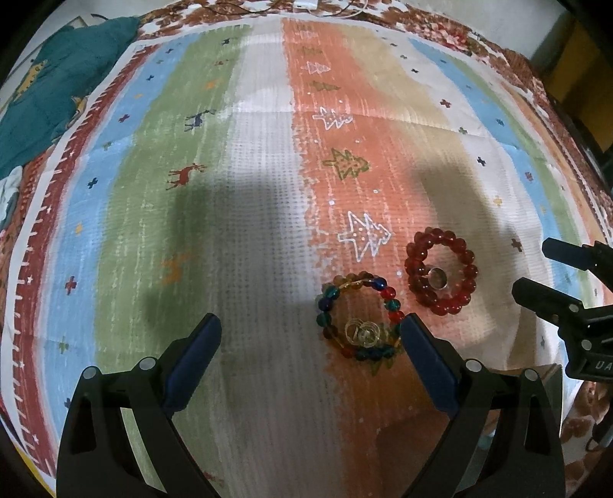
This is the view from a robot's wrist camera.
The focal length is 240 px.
the mat @ (x=245, y=215) z distance from camera: 7 inches
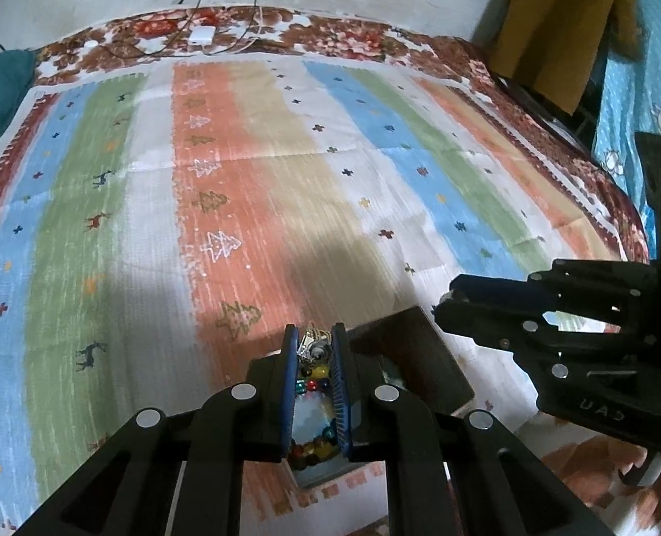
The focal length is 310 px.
the open metal jewelry box @ (x=414, y=361) z distance from camera: 10 inches
